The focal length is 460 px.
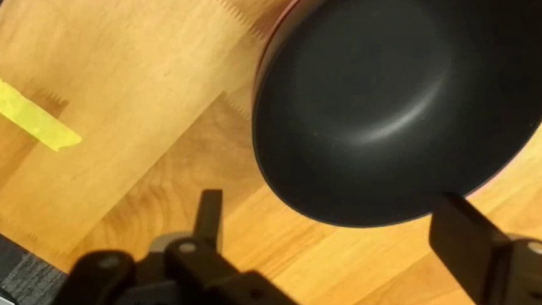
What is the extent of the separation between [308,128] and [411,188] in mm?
79

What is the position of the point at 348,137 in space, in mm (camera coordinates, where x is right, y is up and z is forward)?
(54, 10, 326)

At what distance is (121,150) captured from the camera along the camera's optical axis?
0.352 m

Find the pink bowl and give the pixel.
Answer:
(281,20)

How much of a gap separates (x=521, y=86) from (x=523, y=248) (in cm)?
18.1

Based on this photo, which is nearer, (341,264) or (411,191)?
(411,191)

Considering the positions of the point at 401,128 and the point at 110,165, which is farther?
the point at 110,165

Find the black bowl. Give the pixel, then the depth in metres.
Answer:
(403, 85), 0.313 metres

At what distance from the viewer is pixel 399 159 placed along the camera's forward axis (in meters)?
0.320

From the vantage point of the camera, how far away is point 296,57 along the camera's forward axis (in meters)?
0.287

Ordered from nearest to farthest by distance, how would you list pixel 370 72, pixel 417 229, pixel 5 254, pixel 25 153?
pixel 370 72, pixel 25 153, pixel 417 229, pixel 5 254

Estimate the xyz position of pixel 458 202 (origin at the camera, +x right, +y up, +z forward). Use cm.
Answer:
(6.0, -1.6, 15.3)

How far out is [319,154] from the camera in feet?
1.050

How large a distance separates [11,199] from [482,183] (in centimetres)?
35.6

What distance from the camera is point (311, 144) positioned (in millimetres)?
318

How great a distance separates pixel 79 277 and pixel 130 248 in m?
0.311

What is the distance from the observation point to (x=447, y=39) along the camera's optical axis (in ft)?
0.969

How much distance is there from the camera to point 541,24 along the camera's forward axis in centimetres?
24.3

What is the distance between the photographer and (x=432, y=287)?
42.6 centimetres
